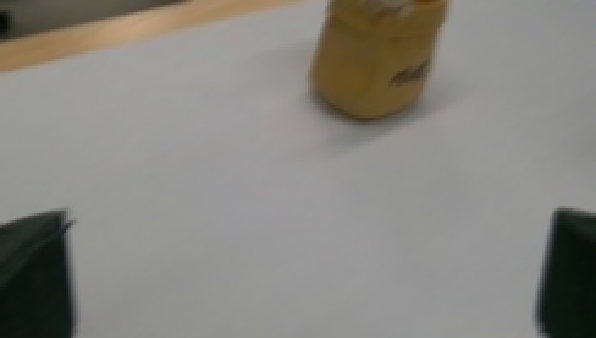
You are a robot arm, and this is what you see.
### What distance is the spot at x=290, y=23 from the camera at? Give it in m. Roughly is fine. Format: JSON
{"answer_m": 0.49}

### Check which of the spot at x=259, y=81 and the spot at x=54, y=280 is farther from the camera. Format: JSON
{"answer": "spot at x=259, y=81"}

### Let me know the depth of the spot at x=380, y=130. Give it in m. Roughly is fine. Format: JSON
{"answer_m": 0.36}

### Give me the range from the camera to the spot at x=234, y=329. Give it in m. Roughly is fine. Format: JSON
{"answer_m": 0.23}

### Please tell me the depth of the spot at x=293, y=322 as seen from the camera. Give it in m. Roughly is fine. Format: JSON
{"answer_m": 0.23}

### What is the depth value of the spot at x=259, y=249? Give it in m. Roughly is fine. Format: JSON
{"answer_m": 0.27}

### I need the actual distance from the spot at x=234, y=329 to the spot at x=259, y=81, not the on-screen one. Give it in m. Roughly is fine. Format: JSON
{"answer_m": 0.22}

